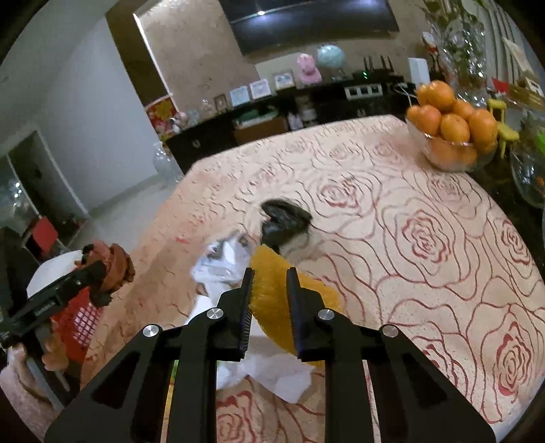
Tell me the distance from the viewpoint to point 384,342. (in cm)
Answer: 5.8 centimetres
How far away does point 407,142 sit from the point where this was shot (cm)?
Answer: 35.0 centimetres
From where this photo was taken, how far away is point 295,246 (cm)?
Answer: 25.0 centimetres
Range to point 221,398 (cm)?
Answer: 13.7 centimetres
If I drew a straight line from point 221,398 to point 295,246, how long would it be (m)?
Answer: 0.188 metres
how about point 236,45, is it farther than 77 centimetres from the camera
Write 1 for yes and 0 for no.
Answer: 1
